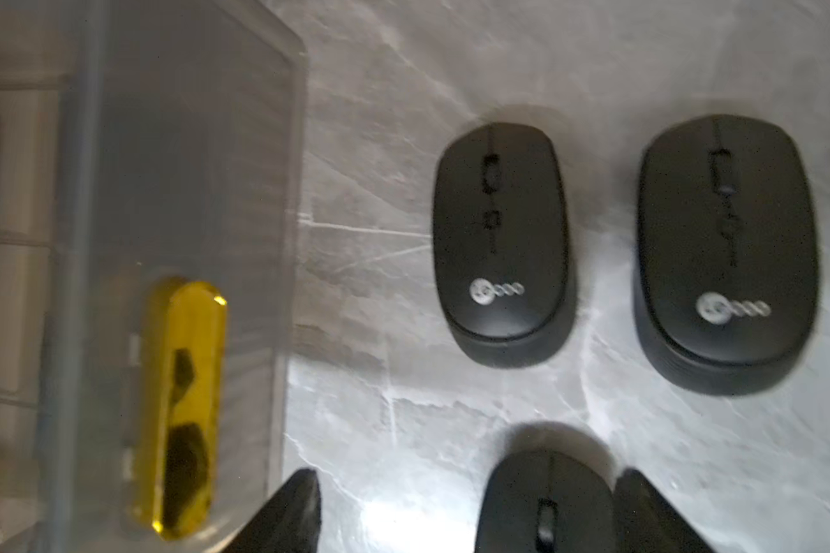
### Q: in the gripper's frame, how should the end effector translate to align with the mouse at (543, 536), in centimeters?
3.1 right and 8.3 down

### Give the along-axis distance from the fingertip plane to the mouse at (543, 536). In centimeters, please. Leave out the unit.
4.2

